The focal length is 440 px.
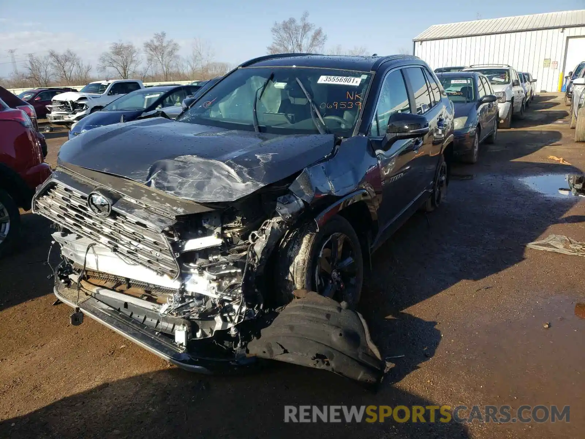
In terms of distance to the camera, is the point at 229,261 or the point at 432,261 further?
the point at 432,261

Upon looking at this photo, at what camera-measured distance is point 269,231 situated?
8.37 ft

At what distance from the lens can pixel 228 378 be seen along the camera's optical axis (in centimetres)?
287

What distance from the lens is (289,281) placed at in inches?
107

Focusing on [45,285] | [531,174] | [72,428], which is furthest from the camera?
[531,174]

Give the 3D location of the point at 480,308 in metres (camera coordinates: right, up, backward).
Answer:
(1.60, -0.75, -3.76)

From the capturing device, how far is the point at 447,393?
108 inches

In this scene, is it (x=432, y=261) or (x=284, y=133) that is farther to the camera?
(x=432, y=261)

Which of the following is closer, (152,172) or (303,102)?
(152,172)

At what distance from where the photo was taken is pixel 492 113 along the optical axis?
35.3 feet

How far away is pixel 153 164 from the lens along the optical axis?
2.62m

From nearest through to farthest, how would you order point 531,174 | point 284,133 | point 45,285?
point 284,133 → point 45,285 → point 531,174

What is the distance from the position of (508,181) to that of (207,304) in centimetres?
711

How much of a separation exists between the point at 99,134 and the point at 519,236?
474 cm

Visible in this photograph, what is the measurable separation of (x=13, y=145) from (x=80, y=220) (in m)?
2.94

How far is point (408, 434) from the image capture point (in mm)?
2439

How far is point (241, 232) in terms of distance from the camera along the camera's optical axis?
8.36 ft

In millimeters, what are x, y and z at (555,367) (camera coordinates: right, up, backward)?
(1776, -999, -2982)

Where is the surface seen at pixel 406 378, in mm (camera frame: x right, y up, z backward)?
(738, -1032, -2875)

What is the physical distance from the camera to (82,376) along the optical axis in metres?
2.94

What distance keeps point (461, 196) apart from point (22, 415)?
6.44 meters

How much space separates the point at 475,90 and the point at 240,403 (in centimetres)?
937

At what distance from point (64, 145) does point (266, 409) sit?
241cm
